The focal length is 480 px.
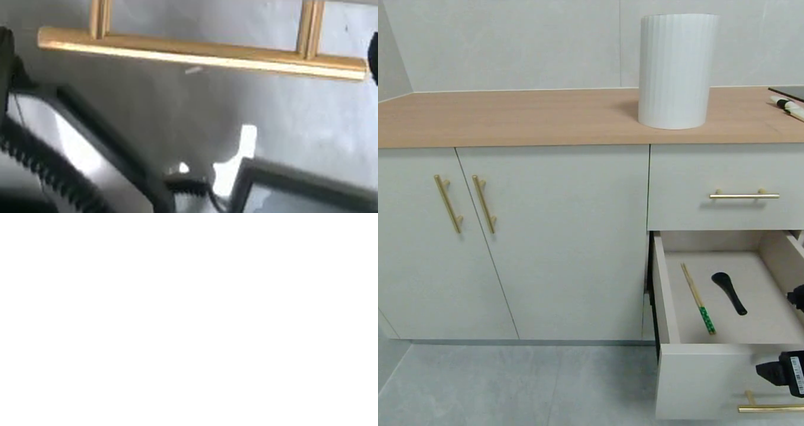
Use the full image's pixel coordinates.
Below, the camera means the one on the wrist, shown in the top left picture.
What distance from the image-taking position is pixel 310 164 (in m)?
0.749

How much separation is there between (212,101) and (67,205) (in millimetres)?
318

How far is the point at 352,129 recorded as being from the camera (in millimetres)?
732

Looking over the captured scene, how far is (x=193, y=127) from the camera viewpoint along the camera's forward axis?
0.728 meters

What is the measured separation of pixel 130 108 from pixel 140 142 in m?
0.055

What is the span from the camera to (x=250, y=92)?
2.334 feet

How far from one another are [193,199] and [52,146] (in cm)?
34.6

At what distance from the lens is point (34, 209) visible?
0.468m

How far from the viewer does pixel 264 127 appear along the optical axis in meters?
0.730

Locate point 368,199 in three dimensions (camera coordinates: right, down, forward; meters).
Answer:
(0.272, 0.139, 0.761)

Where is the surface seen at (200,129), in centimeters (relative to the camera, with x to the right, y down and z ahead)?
(1.7, 3.3, 72.9)

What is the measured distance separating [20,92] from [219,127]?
0.359m

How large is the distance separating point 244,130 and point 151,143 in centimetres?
14.2

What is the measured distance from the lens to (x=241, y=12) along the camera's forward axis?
0.658 m

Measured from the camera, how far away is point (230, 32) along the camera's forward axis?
2.213 feet

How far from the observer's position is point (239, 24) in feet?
2.187

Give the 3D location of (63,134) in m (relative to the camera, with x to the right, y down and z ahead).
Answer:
(-0.118, 0.026, 0.445)
